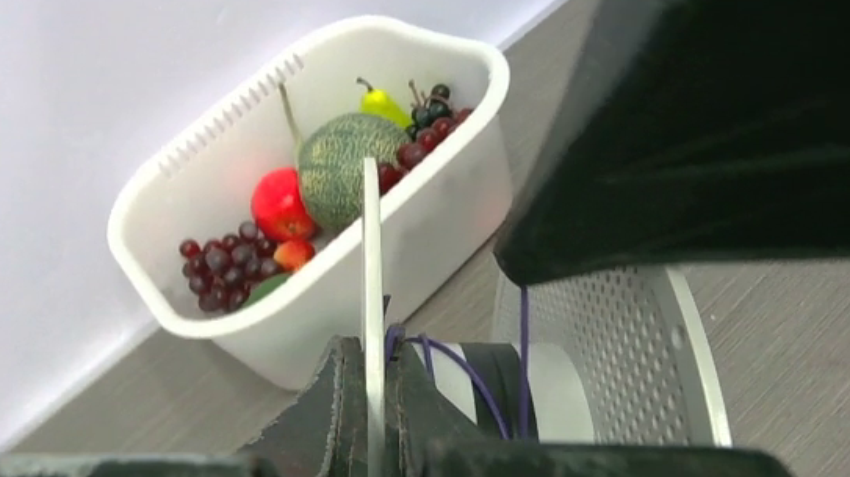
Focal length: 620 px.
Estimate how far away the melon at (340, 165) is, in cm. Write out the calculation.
Actual size ≈ 10.7 cm
Opposite edges: (308, 213), (374, 115)
Size in pixels = √((374 - 308)² + (213 - 115)²) = 118 px
Depth = focal length · actual size / size in pixels = 620 · 10.7 / 118 = 56.2 cm
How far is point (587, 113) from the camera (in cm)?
10.5
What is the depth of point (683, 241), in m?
0.123
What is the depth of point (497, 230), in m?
0.574
